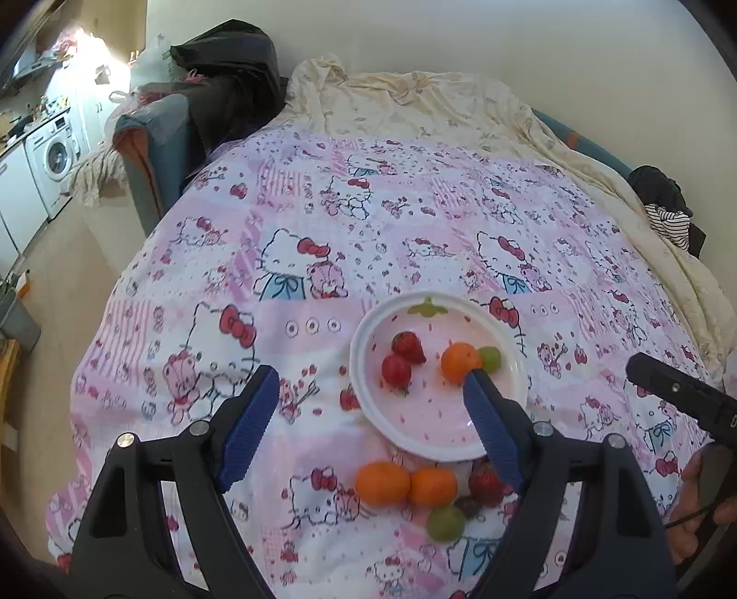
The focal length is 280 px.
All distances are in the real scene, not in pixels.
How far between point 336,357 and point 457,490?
17.3 cm

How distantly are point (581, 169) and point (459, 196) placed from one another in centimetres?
69.7

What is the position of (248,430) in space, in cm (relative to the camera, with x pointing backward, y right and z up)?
(-7.8, -3.9, -4.3)

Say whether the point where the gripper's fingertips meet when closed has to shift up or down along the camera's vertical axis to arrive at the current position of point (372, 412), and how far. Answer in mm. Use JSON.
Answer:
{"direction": "down", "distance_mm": 68}

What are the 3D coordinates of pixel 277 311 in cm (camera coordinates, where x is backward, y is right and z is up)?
(-29.0, -9.9, -1.6)

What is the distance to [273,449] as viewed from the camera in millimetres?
202

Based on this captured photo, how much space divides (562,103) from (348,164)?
1266mm

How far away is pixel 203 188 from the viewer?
13.60 inches

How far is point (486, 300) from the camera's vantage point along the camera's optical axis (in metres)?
0.353

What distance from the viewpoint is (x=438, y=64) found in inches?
44.54

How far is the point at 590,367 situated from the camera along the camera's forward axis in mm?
305

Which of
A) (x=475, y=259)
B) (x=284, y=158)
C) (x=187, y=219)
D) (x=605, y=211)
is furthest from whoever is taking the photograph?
(x=605, y=211)

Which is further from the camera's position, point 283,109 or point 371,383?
point 283,109

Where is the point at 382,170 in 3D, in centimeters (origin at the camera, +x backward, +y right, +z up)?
(-56.2, 2.4, 26.6)

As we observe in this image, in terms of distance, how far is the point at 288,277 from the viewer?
1.033 feet

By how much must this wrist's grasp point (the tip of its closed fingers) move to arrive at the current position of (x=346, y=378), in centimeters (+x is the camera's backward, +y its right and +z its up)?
(-13.8, -2.4, -4.6)

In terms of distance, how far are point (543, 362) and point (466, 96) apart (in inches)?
54.39

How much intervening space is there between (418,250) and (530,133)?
1.123 meters

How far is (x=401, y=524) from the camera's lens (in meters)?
0.180

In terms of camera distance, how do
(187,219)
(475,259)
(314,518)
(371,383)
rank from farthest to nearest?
(475,259) > (187,219) > (371,383) > (314,518)

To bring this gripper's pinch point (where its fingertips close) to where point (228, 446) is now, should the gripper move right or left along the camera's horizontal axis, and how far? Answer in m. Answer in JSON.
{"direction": "left", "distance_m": 0.040}

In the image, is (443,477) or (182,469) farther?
(443,477)

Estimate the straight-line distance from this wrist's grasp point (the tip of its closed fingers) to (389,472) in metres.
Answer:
0.120

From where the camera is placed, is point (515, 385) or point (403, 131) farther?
point (403, 131)

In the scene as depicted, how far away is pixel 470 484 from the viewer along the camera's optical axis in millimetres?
202

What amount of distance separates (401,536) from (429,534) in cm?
2.3

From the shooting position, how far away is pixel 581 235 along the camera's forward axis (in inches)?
21.03
